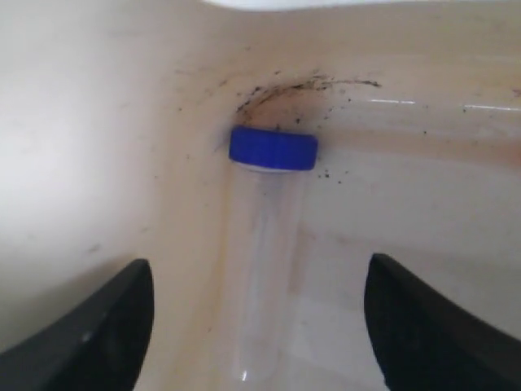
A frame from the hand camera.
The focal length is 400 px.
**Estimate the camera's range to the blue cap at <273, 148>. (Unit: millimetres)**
144 mm

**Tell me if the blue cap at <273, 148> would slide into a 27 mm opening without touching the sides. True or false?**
true

